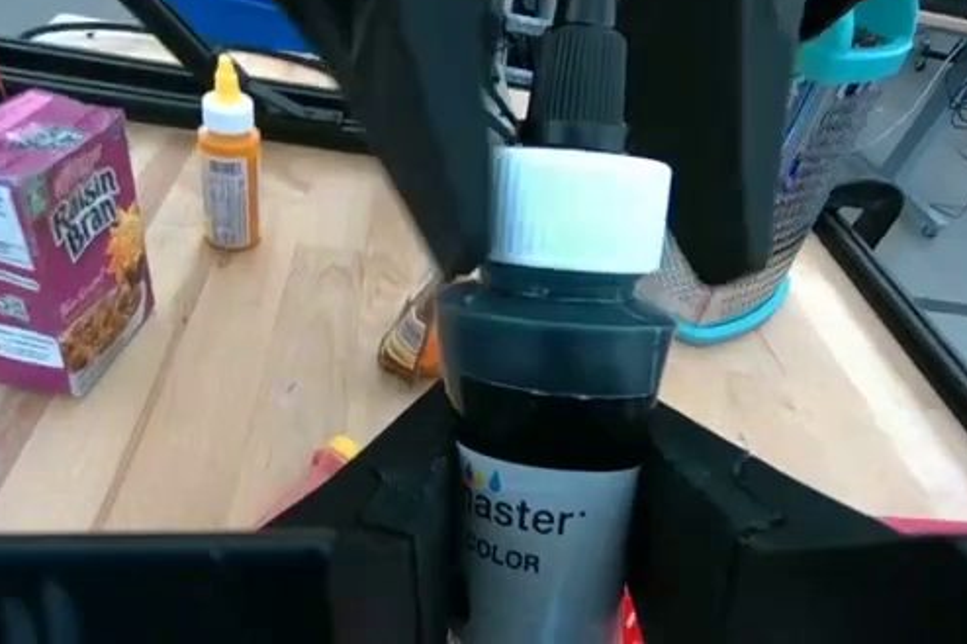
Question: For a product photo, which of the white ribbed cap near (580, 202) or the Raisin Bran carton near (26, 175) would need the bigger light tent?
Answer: the Raisin Bran carton

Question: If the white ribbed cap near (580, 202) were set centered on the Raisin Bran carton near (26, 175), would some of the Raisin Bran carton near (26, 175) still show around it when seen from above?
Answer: yes

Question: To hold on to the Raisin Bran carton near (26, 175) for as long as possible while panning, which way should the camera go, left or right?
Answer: left

